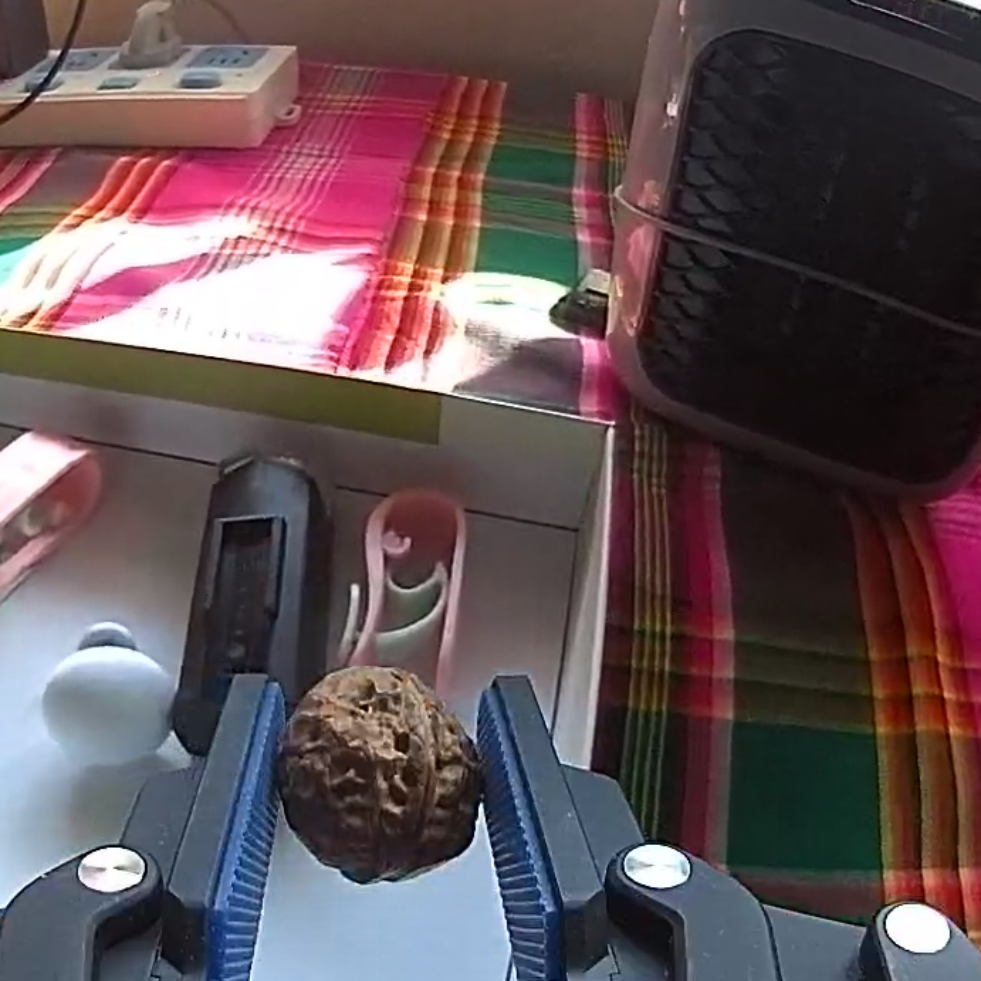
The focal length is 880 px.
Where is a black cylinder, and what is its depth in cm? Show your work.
Pixel: (256, 582)
Edge pixels: (192, 597), (326, 621)
Apparent span = √((326 - 192)² + (621 - 597)²) = 136 px
Real span ≈ 2.7 cm
Distance from the camera = focal length × real span / apparent span = 880 × 2.7 / 136 = 17.5 cm
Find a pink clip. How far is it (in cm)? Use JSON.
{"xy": [17, 517], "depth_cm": 18.9}
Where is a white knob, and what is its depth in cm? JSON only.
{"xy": [101, 686], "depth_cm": 15.0}
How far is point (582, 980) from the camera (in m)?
0.066
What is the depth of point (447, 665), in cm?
16.5
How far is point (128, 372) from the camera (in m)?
0.203
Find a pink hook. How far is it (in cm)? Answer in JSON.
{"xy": [415, 574], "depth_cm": 17.7}
